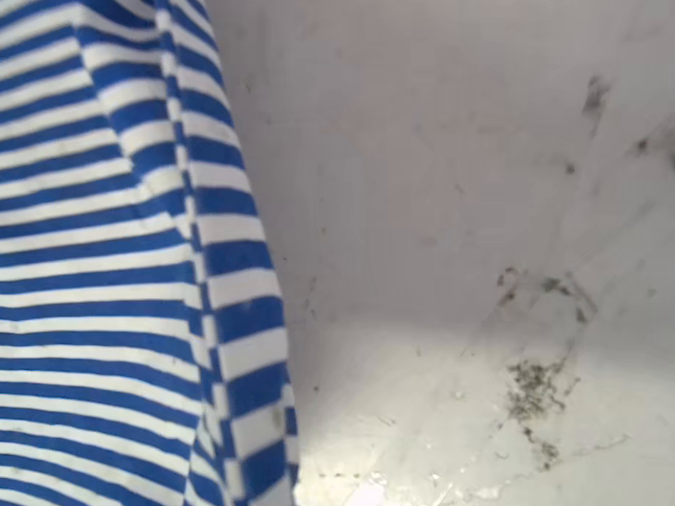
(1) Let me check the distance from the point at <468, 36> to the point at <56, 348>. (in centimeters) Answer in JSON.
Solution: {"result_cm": 15.2}
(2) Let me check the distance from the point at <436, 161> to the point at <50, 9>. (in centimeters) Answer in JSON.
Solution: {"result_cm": 11.7}
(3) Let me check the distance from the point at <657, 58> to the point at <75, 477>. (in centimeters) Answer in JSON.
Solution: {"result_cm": 20.0}
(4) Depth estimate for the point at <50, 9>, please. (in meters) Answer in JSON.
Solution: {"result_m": 0.133}
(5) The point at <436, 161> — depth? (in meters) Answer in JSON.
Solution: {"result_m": 0.133}
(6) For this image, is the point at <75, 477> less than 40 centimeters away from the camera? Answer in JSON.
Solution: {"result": true}
